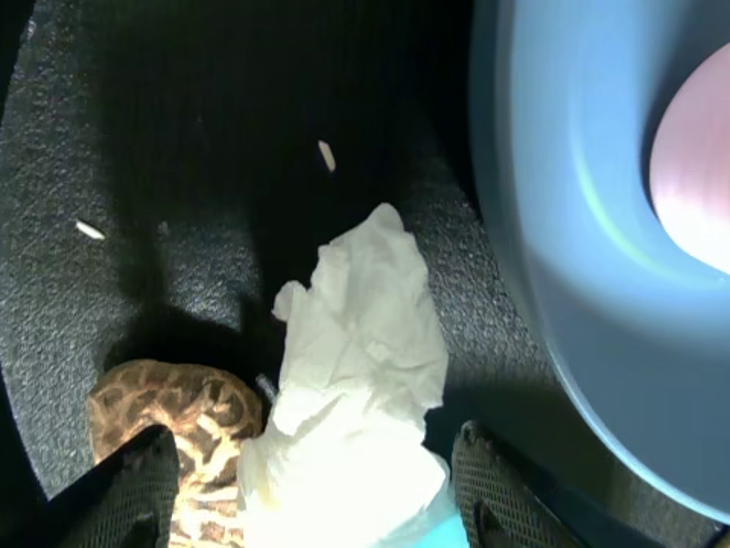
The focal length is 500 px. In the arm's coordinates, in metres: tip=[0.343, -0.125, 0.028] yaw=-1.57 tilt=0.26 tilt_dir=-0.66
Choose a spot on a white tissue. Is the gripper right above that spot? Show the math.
White tissue: pixel (341, 477)
Spot straight below the gripper: (311, 450)
Gap right in the picture: about 0.005 m
Gap up in the picture: about -0.005 m
Picture right, in the arm's axes = (cos(yaw), sin(yaw)) = (cos(-1.57), sin(-1.57)) = (0.001, -1.000)
Picture up, in the arm's axes = (-sin(yaw), cos(yaw)) = (1.000, 0.001)
Move = gap right * picture right + gap up * picture up = 0.005 * (0.001, -1.000) + (-0.005) * (1.000, 0.001) = (-0.005, -0.005) m
Target = tip + move = (0.343, -0.125) + (-0.005, -0.005) = (0.338, -0.130) m
Length of the move = sqrt((-0.005)^2 + (-0.005)^2) = 0.007 m
Lined up (within 0.02 m)? 0.007 < 0.02, so yes
